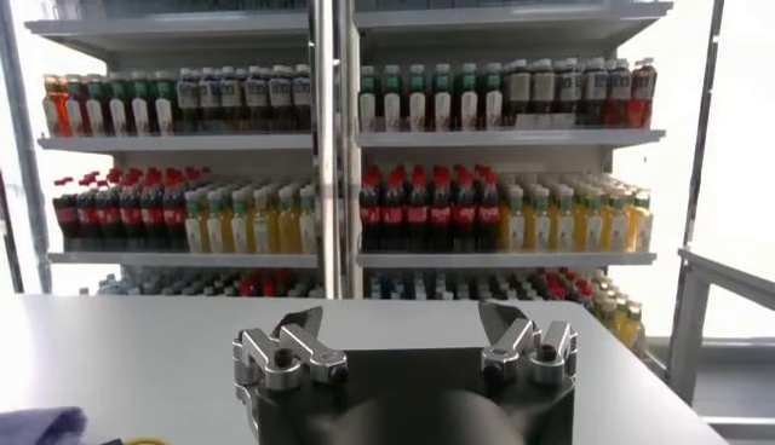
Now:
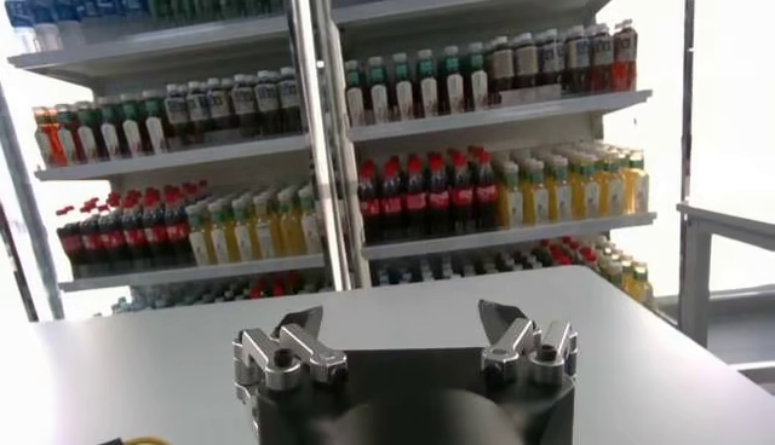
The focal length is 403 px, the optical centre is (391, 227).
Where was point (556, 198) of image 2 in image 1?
[558, 228]
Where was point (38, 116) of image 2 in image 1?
[48, 84]
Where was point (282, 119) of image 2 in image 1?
[293, 115]
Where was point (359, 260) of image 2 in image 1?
[353, 266]
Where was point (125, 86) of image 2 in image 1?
[139, 64]
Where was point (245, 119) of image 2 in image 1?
[255, 111]
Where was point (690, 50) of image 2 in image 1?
[709, 92]
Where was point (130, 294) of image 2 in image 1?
[119, 272]
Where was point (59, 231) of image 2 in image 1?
[55, 201]
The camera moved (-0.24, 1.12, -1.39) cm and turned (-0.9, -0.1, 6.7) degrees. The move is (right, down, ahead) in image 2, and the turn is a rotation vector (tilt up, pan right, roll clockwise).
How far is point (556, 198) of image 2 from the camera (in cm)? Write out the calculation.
Same point in image 1: (558, 228)
Lens distortion: small
Without the rotation = (558, 228) rotated by (0.9, 0.1, -6.7) degrees = (558, 202)
Parallax in y = 202 - 198 = 4 px, too small to triangulate
Estimated depth ≈ 118.4 cm
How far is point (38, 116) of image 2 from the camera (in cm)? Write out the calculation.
Same point in image 1: (48, 84)
Lens distortion: small
Without the rotation = (48, 84) rotated by (0.9, 0.1, -6.7) degrees = (33, 118)
Parallax in x = 33 - 38 = -5 px, too small to triangulate
Estimated depth ≈ 123.6 cm
